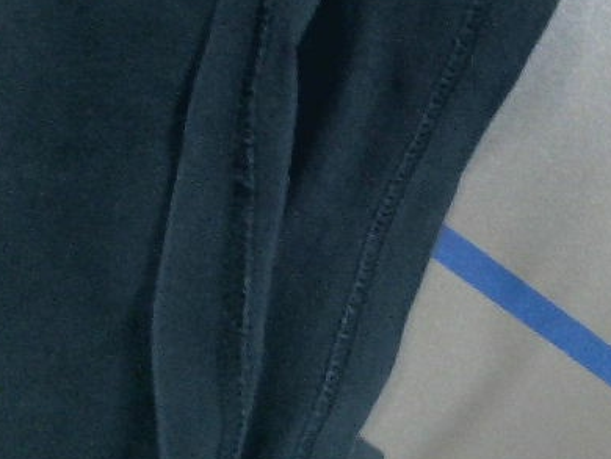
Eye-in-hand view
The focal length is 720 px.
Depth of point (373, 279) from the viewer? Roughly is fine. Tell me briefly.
I'd estimate 195 mm.
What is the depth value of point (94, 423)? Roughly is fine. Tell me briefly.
It's 189 mm away.
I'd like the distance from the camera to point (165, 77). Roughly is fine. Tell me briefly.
I'd say 179 mm.
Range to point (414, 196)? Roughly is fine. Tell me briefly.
About 194 mm.
